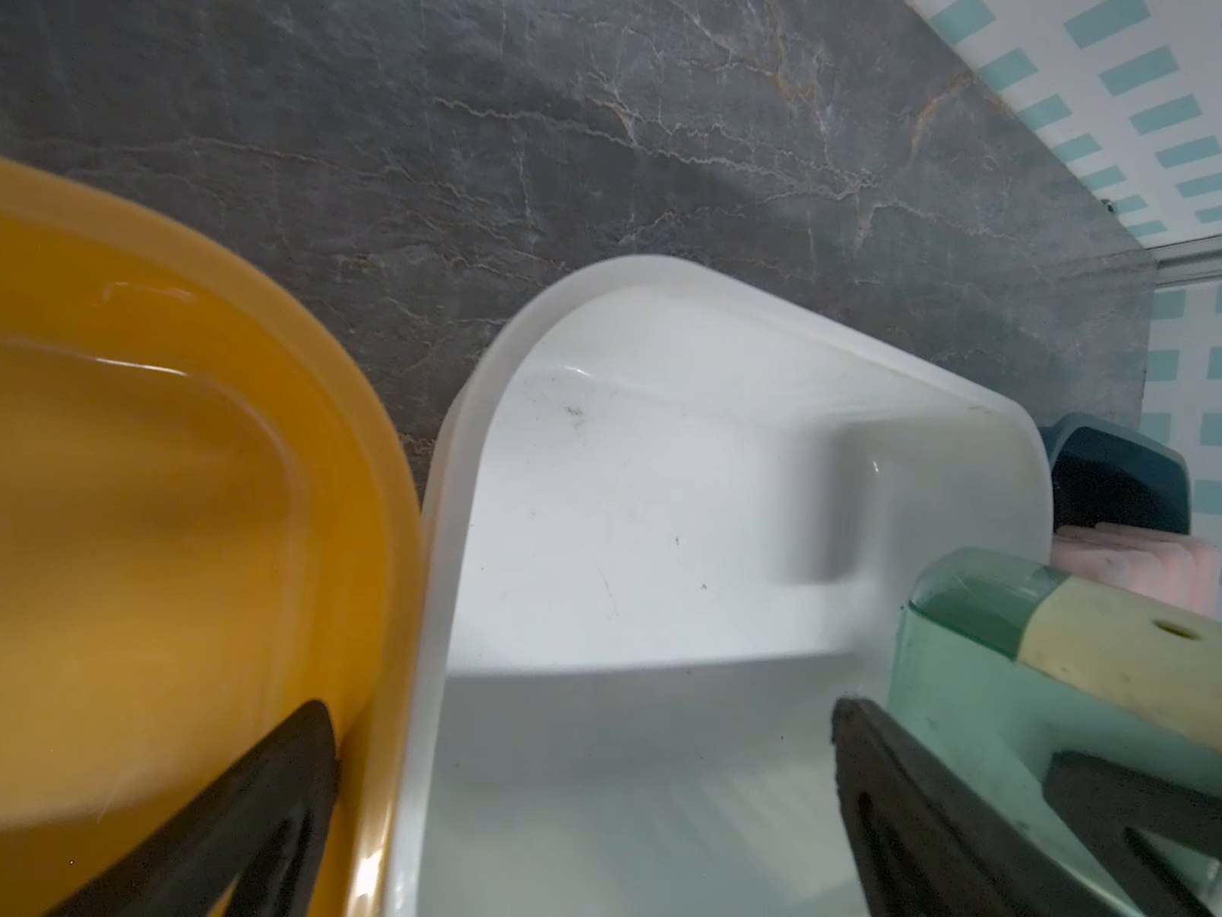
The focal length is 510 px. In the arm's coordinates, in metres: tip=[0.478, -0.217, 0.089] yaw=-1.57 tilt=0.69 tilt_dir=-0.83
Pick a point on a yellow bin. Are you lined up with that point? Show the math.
Yellow bin: pixel (132, 549)
Going straight down, the gripper lands at: (460, 621)
Error right in the image ≈ -0.075 m
Error up in the image ≈ 0.029 m
Image right, in the arm's axes = (cos(yaw), sin(yaw)) = (cos(-1.57), sin(-1.57)) = (0.001, -1.000)
Image up, in the arm's axes = (-sin(yaw), cos(yaw)) = (1.000, 0.001)
Move = error right * image right + error up * image up = -0.075 * (0.001, -1.000) + 0.029 * (1.000, 0.001) = (0.029, 0.075) m
Goal = tip + move = (0.478, -0.217) + (0.029, 0.075) = (0.507, -0.142) m
Distance to move = sqrt(0.029^2 + 0.075^2) = 0.080 m
Lined up (within 0.02 m)? 0.080 >= 0.02, so no
